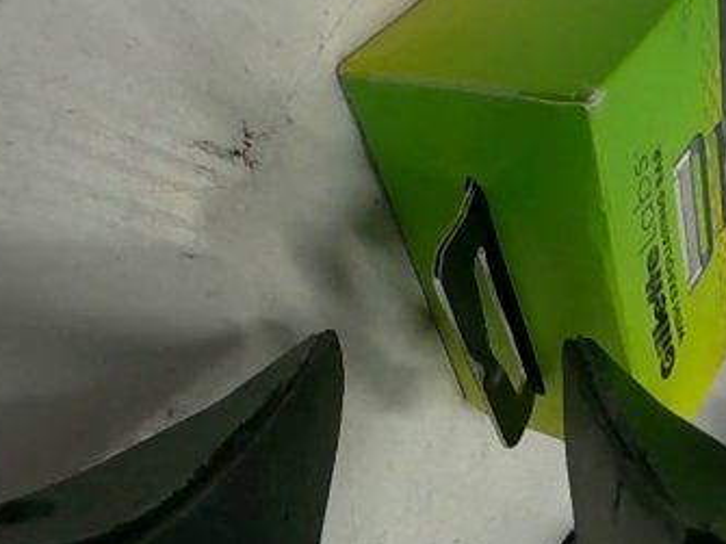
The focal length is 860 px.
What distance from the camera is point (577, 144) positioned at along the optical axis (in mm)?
130

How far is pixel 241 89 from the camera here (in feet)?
0.475

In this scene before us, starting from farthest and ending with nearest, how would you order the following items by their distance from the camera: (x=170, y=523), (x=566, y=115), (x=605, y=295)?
(x=605, y=295), (x=566, y=115), (x=170, y=523)

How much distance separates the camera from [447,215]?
165 millimetres

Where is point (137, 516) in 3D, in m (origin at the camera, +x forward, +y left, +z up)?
(0.076, 0.019, -0.021)

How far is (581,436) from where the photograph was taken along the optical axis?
11.5cm

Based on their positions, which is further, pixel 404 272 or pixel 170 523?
pixel 404 272

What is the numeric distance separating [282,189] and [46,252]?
44 millimetres

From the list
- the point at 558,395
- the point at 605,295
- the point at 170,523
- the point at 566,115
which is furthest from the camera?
the point at 558,395

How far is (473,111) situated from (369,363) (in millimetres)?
65

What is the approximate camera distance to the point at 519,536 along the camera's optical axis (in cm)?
25.2

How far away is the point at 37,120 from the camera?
0.121 metres

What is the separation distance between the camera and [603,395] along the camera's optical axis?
0.357ft

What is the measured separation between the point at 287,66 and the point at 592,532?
9.2 centimetres

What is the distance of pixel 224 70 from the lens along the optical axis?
0.464 ft

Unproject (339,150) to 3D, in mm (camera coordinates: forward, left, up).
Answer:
(164, 4, 23)

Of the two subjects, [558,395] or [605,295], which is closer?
[605,295]

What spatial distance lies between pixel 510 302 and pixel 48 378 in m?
0.081

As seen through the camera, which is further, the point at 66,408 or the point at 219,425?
the point at 66,408

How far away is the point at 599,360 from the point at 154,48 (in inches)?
3.20

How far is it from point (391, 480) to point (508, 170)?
0.284 ft

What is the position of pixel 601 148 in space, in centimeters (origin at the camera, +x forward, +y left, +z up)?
(13.0, -3.7, 1.9)

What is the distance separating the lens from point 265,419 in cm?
10.6
